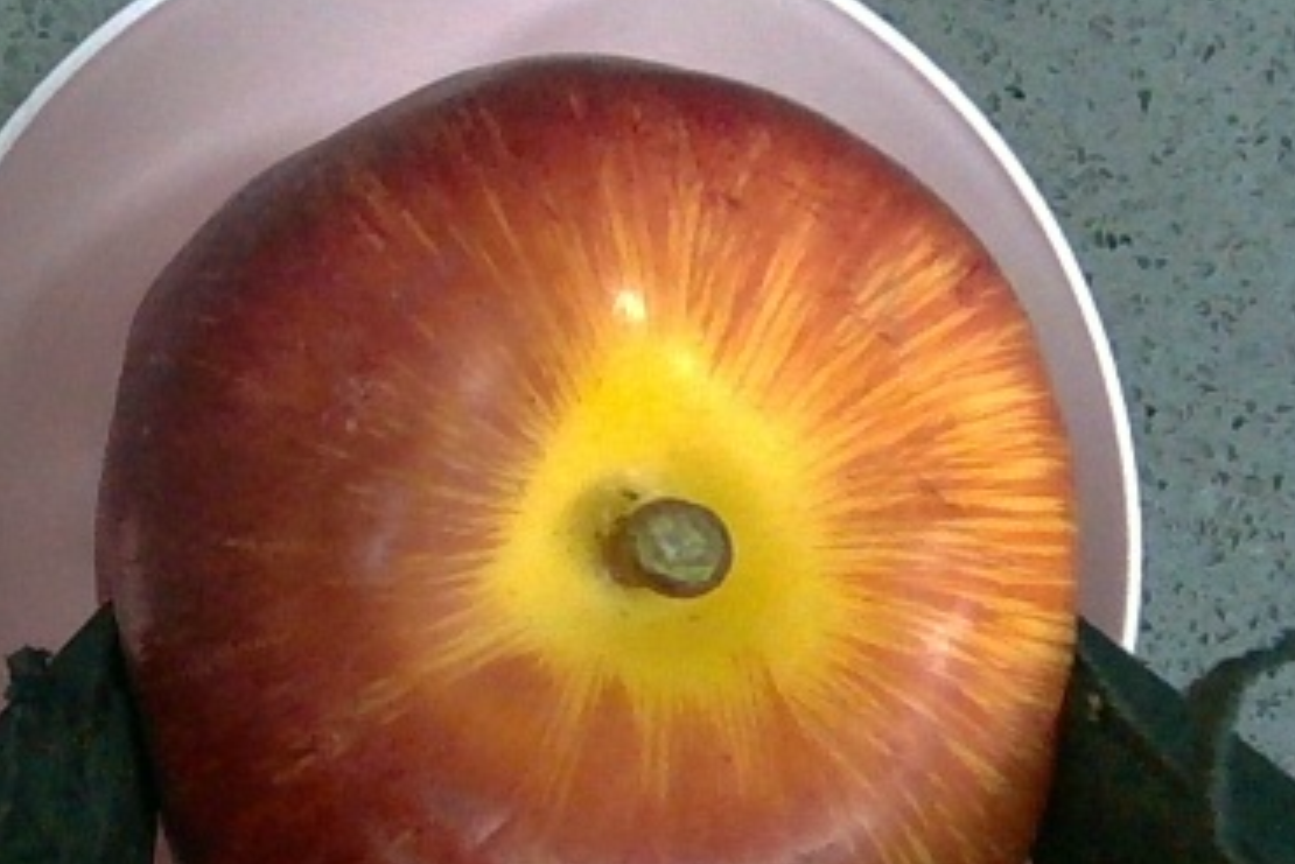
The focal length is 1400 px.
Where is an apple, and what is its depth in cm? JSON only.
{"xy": [589, 515], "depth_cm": 8.5}
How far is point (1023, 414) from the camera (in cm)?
9.0
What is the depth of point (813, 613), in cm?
8.5
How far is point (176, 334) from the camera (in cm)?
9.1
